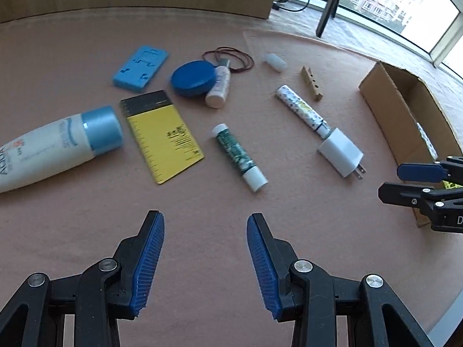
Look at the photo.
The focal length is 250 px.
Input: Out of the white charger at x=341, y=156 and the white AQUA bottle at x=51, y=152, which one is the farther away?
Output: the white charger
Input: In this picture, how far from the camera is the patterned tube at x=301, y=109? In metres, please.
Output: 0.267 m
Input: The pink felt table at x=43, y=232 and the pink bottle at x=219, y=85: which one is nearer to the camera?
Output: the pink felt table
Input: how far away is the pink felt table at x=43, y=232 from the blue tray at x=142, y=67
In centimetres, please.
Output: 19.0 cm
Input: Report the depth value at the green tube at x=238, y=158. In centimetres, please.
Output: 21.1 cm
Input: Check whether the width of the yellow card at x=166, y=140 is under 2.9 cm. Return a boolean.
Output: false
